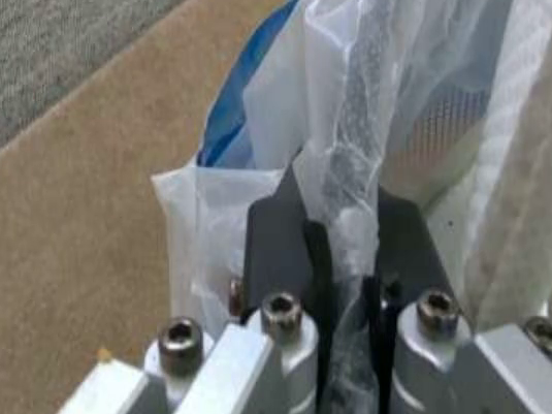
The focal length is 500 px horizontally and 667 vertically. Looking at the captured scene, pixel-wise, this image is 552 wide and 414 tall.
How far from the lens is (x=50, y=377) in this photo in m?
0.440

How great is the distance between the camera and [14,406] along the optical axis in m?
0.423

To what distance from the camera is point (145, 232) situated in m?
0.517

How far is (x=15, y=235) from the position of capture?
476 mm

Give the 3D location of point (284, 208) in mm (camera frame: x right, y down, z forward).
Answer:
(2, 0, 129)

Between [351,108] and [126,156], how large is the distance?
0.450 metres

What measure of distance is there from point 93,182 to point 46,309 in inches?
4.31

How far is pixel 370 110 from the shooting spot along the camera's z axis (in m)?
0.129

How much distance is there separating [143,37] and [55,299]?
265 millimetres

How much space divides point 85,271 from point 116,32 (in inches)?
9.18

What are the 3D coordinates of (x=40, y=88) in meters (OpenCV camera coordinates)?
(-0.255, -0.097, 0.544)

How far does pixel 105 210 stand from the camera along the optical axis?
0.513 meters

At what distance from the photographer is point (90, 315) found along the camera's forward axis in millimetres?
470

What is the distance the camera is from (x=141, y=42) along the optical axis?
0.606 metres

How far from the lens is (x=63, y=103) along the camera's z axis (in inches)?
21.40

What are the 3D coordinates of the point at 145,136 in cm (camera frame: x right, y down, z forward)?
(-14.4, -5.9, 55.9)

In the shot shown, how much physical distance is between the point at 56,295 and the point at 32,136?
0.135 metres
